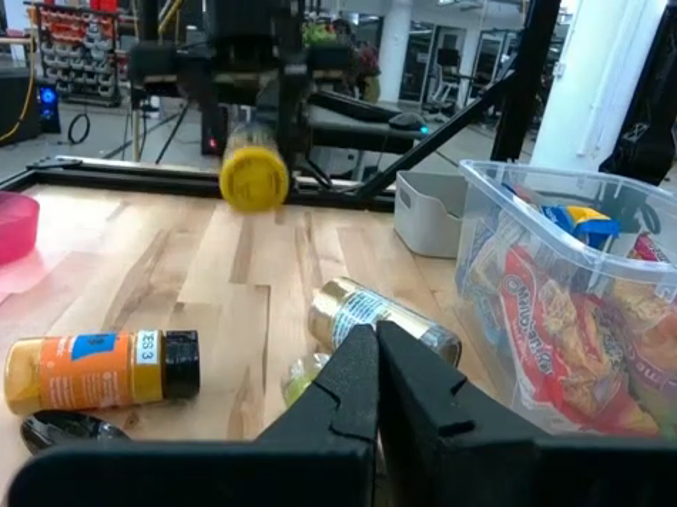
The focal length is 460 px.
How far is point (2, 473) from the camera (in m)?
0.252
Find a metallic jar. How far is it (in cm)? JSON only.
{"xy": [347, 308], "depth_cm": 36.0}
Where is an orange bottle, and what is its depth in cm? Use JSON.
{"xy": [99, 369], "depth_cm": 27.8}
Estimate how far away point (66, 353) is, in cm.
27.9
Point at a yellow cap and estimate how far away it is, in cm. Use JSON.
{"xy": [255, 177], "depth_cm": 31.0}
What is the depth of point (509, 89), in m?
0.764
